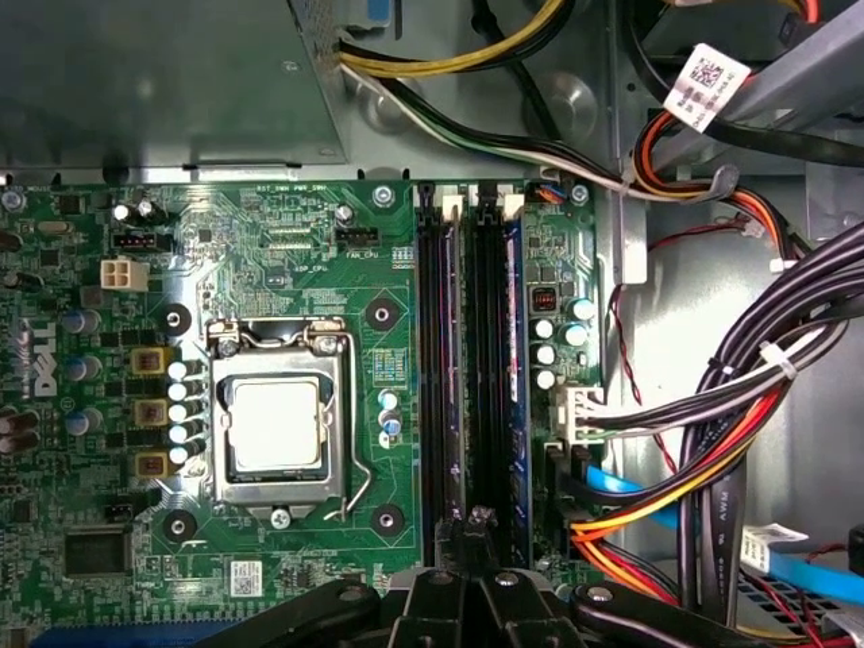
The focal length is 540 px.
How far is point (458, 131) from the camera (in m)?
0.191
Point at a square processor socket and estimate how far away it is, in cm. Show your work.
Pixel: (274, 435)
Edges: (276, 378), (276, 470)
Size in the image = 470 − 378 = 92 px
Actual size ≈ 3.3 cm
Distance from the camera = focal length × actual size / size in the image = 540 × 3.3 / 92 = 19.4 cm
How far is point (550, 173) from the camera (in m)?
0.198
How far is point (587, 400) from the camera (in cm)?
17.5
